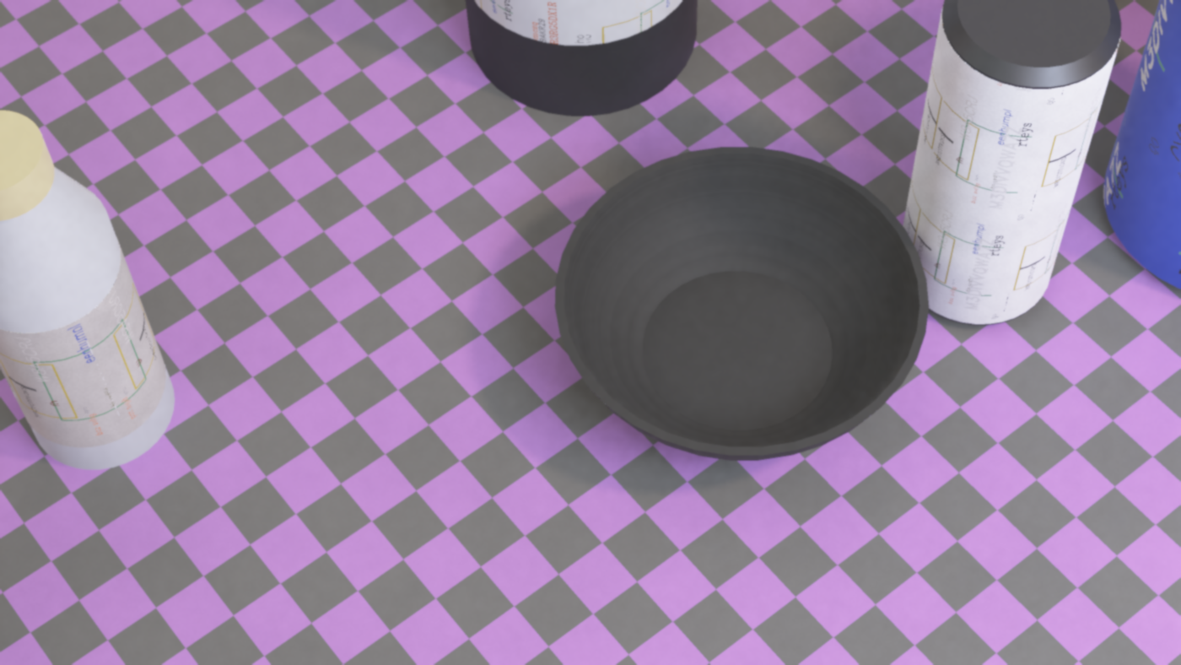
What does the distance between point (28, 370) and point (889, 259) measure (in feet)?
0.927

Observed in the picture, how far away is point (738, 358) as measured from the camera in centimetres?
68.2

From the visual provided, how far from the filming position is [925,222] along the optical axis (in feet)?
2.164

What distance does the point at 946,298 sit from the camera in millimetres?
680

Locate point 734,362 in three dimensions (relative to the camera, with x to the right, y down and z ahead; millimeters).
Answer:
(49, 10, 681)

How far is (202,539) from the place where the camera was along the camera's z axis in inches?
25.74

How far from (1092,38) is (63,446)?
35.1cm

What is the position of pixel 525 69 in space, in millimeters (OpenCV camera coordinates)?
(-24, -96, 732)

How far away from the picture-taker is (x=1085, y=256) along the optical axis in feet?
2.319

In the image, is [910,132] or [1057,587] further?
[910,132]

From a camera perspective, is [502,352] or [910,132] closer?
[502,352]

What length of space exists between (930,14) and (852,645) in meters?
0.267

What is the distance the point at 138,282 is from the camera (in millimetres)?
711

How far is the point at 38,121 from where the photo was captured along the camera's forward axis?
2.468 feet

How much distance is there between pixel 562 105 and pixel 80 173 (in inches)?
7.08

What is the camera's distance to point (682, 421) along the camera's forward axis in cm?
66.6

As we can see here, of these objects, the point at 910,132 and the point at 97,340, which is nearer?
the point at 97,340
